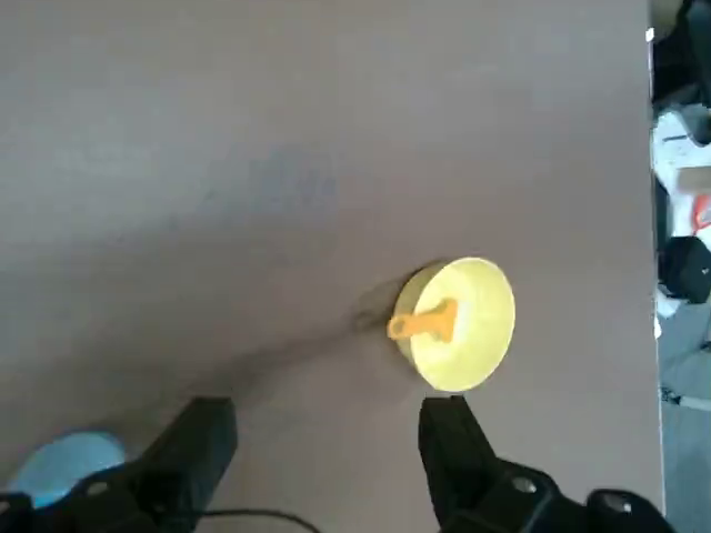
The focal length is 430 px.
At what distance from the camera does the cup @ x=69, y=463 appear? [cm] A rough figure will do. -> around 24 centimetres
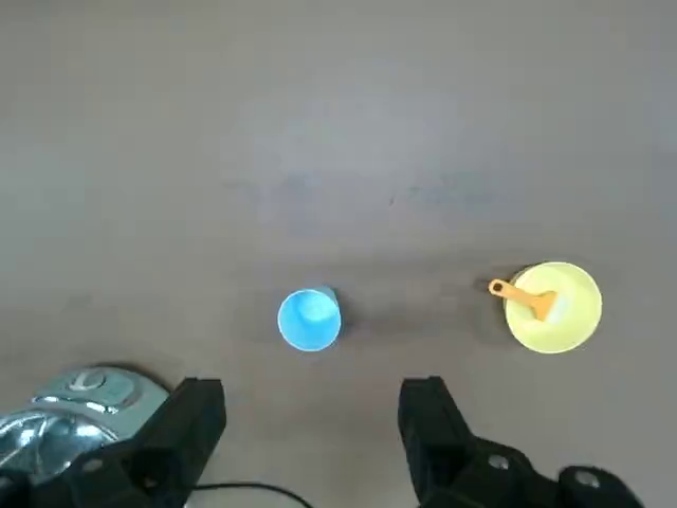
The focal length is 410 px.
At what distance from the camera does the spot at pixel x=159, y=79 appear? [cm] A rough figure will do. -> around 54 centimetres
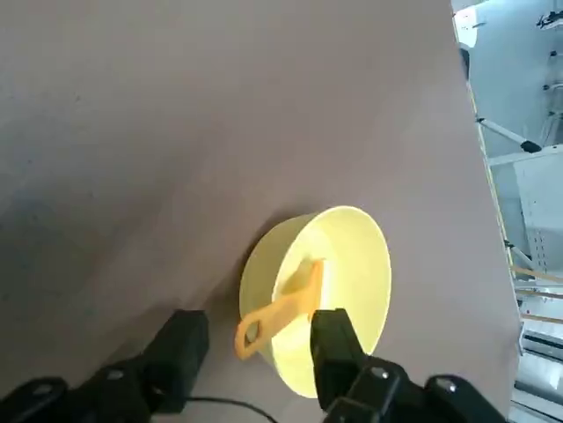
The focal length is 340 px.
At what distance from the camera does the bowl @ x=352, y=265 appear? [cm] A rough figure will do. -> around 26 centimetres
